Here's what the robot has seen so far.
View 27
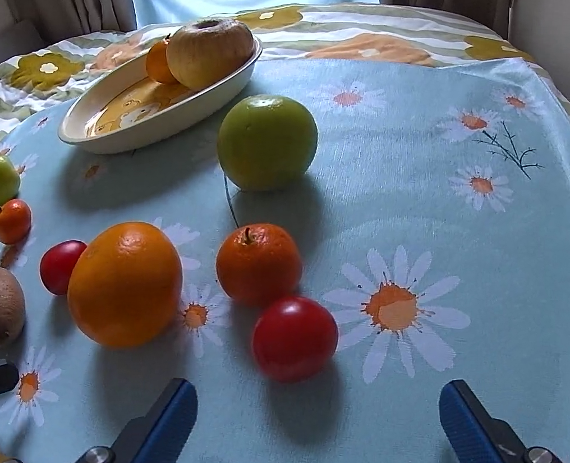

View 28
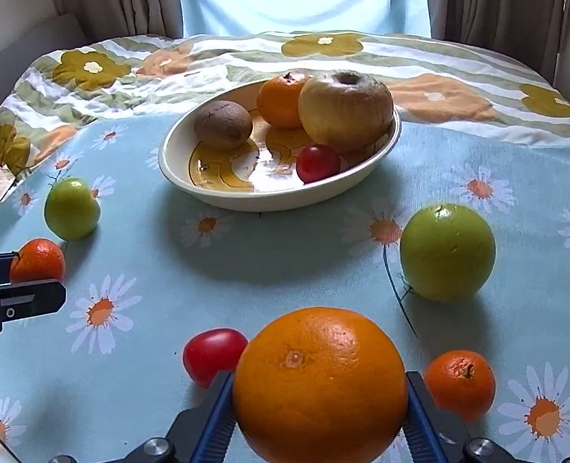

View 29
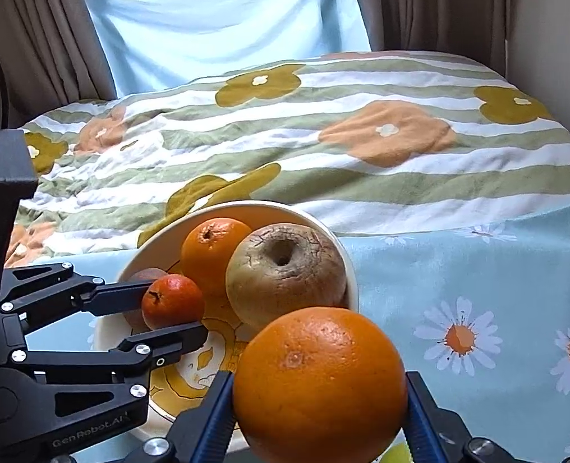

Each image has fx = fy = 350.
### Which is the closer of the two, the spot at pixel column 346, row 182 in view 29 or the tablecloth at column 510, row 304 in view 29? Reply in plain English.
In the comparison between the spot at pixel column 346, row 182 in view 29 and the tablecloth at column 510, row 304 in view 29, the closer to the camera is the tablecloth at column 510, row 304 in view 29.

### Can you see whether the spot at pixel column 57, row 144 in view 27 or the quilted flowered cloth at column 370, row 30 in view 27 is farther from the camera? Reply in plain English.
Between the quilted flowered cloth at column 370, row 30 in view 27 and the spot at pixel column 57, row 144 in view 27, the one that lies farther from the camera is the quilted flowered cloth at column 370, row 30 in view 27.

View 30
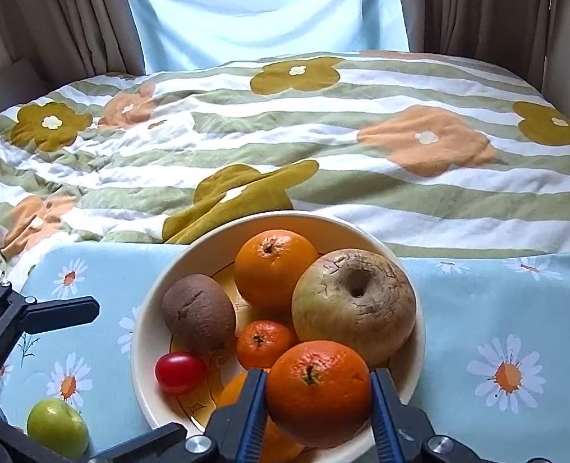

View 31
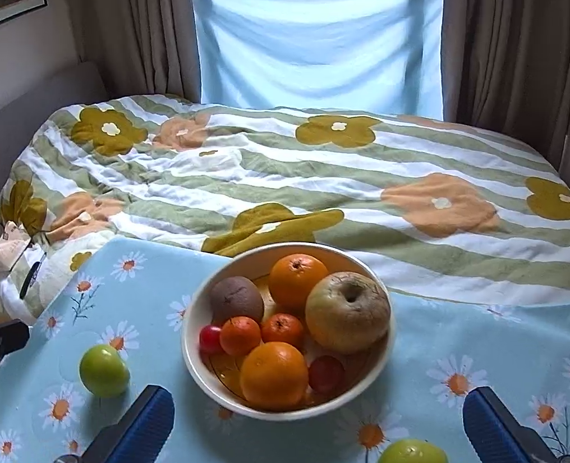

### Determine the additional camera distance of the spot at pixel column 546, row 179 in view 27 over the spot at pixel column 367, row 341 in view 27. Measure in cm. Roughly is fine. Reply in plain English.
From the viewpoint, the spot at pixel column 546, row 179 in view 27 is farther than the spot at pixel column 367, row 341 in view 27 by approximately 4 cm.

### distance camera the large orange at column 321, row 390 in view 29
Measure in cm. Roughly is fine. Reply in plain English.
From the lens, the large orange at column 321, row 390 in view 29 is about 8 cm away.

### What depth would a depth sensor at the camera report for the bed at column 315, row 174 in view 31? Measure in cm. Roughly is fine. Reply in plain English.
From where the picture was taken, the bed at column 315, row 174 in view 31 is about 91 cm away.

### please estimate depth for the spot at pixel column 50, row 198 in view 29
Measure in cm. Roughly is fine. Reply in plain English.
Seen from the camera, the spot at pixel column 50, row 198 in view 29 lies at a depth of 88 cm.

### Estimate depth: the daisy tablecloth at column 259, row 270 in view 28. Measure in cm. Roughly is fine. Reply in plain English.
The distance between the lens and the daisy tablecloth at column 259, row 270 in view 28 is 22 cm.

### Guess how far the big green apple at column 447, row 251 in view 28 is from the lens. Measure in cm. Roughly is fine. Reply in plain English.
Measured from the camera, the big green apple at column 447, row 251 in view 28 is 15 cm away.

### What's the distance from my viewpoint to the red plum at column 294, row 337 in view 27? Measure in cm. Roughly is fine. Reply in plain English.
The range from the camera to the red plum at column 294, row 337 in view 27 is 11 cm.

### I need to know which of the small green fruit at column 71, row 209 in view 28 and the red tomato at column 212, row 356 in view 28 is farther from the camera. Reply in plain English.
Between the small green fruit at column 71, row 209 in view 28 and the red tomato at column 212, row 356 in view 28, the one lying at greater depth is the small green fruit.

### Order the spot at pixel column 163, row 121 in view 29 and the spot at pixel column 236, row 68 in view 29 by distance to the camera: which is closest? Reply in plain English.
From the camera's viewpoint, the closer of the spot at pixel column 163, row 121 in view 29 and the spot at pixel column 236, row 68 in view 29 is the spot at pixel column 163, row 121 in view 29.

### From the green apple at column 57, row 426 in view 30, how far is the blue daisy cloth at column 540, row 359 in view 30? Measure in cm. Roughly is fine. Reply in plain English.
From the green apple at column 57, row 426 in view 30 to the blue daisy cloth at column 540, row 359 in view 30 it is 36 cm.

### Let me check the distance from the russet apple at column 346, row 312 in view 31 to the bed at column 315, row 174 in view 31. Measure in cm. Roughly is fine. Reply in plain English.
Going straight from the russet apple at column 346, row 312 in view 31 to the bed at column 315, row 174 in view 31 covers 69 cm.

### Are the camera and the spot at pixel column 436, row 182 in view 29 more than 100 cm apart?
No

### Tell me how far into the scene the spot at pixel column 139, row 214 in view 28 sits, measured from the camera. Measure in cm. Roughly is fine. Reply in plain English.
From the lens, the spot at pixel column 139, row 214 in view 28 is about 28 cm away.

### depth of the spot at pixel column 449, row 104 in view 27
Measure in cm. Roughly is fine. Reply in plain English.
Along the camera's viewing axis, the spot at pixel column 449, row 104 in view 27 is 24 cm out.

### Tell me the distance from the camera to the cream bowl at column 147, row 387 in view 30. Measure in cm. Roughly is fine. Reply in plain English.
Seen from the camera, the cream bowl at column 147, row 387 in view 30 lies at a depth of 20 cm.

